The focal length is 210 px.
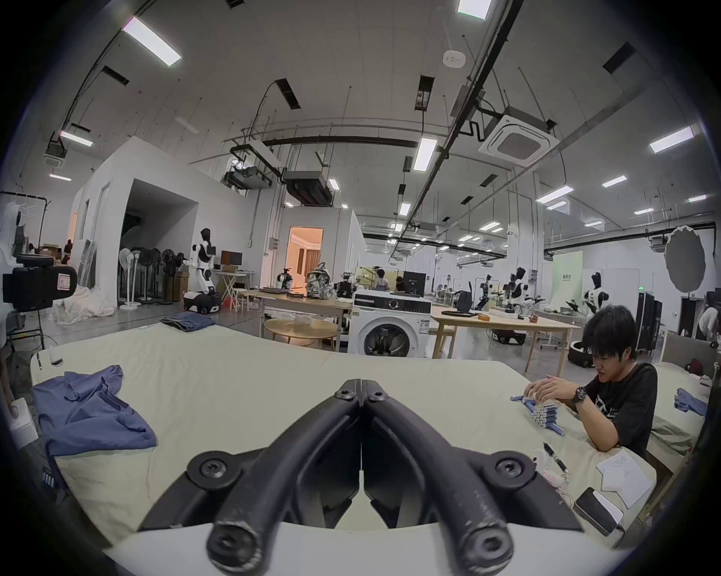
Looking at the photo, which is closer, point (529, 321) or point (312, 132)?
point (529, 321)

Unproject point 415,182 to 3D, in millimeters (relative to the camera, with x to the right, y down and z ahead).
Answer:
(2246, -4318, 7842)

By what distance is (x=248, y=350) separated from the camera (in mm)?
894

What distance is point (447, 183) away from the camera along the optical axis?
756.8 centimetres

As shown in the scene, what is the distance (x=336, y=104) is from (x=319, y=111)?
55.6cm

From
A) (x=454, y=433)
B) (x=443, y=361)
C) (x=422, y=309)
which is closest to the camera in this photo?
(x=454, y=433)

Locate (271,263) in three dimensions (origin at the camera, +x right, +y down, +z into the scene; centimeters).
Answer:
(-280.4, -78.2, 632.4)

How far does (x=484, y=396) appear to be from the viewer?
673 millimetres

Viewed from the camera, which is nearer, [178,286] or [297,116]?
[178,286]

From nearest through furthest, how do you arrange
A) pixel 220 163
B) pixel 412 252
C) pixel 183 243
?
pixel 183 243
pixel 220 163
pixel 412 252

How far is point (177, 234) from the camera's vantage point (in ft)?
12.90

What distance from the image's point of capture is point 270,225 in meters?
6.02

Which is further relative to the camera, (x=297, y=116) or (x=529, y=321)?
(x=297, y=116)

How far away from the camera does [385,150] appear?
6.13m

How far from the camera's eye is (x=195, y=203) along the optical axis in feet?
12.70

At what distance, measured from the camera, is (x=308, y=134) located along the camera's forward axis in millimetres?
5225

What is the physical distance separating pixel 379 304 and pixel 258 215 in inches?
232.42

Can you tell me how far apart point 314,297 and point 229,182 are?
5.67 metres

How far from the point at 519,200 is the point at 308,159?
747.9 cm

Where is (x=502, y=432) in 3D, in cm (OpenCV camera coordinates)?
(41.9, 42.6, 44.2)

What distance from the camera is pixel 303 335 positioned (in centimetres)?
173.0

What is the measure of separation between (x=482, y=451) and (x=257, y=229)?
6854 mm

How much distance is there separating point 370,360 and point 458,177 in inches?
326.47
